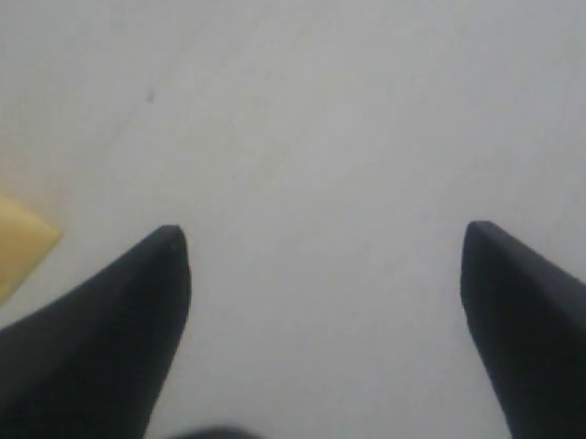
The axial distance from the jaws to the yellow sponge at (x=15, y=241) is 5 centimeters.
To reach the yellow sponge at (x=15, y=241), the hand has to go left.
